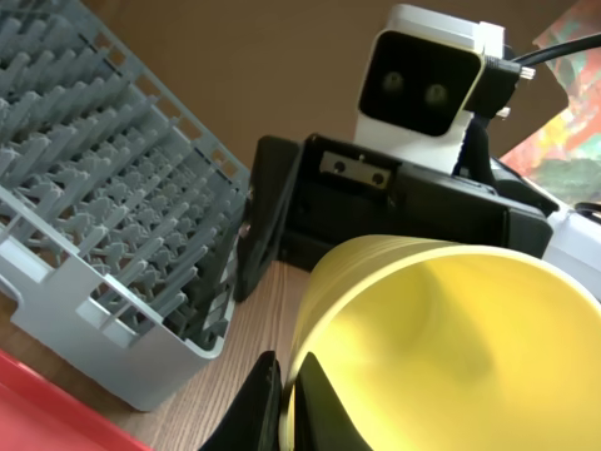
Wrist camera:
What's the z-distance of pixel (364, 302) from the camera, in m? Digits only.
0.16
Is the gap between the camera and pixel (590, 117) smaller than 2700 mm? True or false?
true
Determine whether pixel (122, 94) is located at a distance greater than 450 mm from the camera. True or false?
true
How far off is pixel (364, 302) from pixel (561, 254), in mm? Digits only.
234
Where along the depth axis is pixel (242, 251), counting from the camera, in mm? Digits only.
144
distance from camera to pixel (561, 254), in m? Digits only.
0.31
